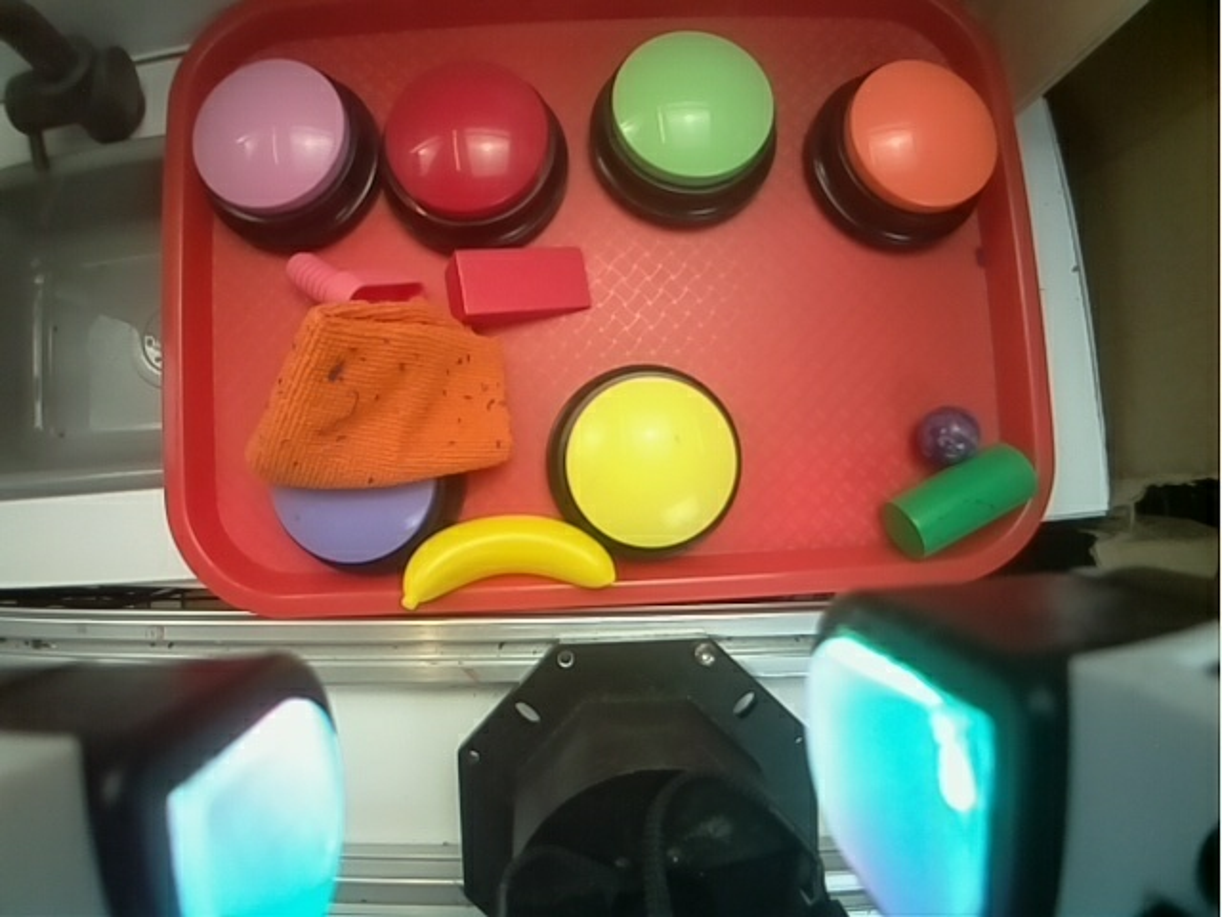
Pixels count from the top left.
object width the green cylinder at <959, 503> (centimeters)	2.9
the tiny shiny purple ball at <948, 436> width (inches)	1.1
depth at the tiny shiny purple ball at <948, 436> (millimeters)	277
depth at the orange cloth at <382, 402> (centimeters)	24.1
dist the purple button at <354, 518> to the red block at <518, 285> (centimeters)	13.0
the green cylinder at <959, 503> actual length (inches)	2.7
